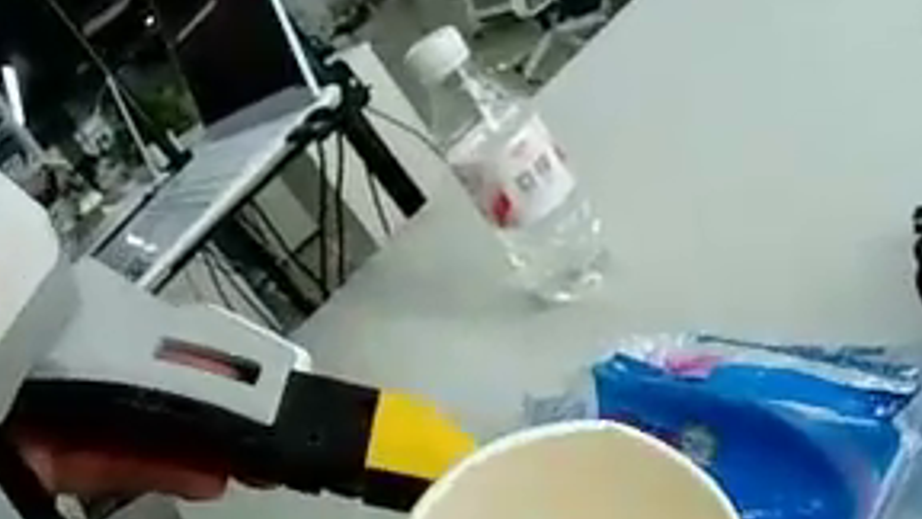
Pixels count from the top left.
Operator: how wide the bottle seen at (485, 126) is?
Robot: about 54 millimeters
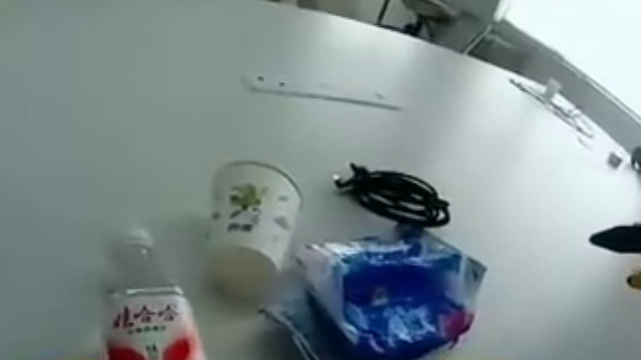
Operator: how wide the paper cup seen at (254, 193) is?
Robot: about 58 millimeters
